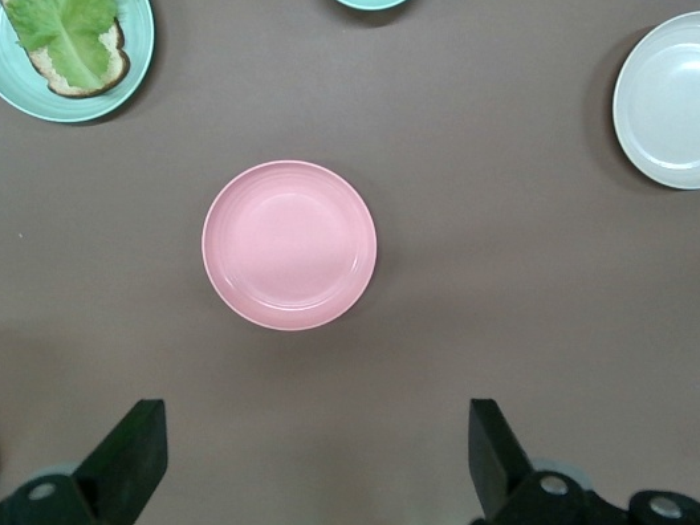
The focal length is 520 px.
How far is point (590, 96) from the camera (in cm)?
58.8
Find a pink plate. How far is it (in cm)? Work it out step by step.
Pixel: (289, 237)
Edge pixels: (202, 245), (375, 245)
Size in the image = 375 - 202 = 173 px
True size: about 19.8 cm
Distance from the camera = focal length * true size / size in the image = 520 * 19.8 / 173 = 59.5 cm
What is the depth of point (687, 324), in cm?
63.2
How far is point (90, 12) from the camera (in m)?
0.54
